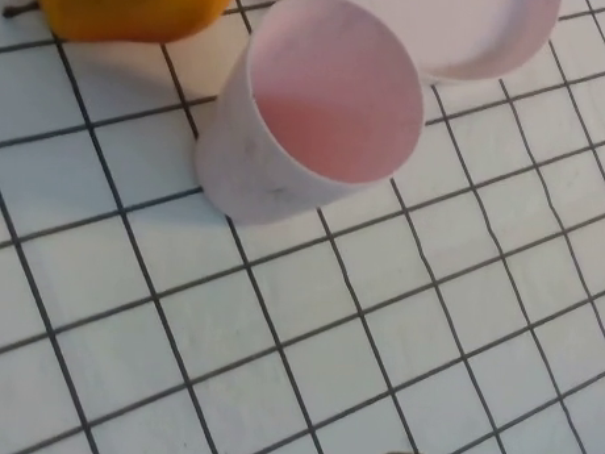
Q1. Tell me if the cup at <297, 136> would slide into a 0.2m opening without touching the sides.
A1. Yes

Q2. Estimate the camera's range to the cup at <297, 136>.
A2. Approximately 379mm

